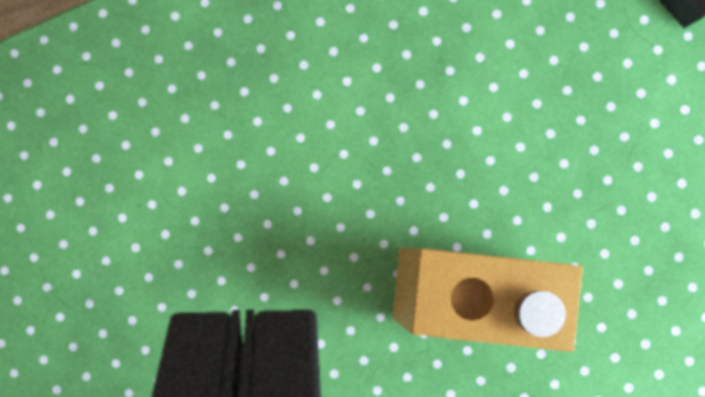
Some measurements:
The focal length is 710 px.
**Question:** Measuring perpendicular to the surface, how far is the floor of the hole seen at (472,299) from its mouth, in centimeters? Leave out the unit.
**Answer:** 1

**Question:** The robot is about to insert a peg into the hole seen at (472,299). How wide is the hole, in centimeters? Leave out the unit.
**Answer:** 2

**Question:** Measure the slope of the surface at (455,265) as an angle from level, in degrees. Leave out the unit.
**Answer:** 0

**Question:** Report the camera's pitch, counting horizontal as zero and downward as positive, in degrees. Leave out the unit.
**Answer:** 85

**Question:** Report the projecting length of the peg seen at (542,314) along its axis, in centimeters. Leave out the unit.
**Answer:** 1

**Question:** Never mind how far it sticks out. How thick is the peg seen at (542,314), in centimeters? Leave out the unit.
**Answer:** 2

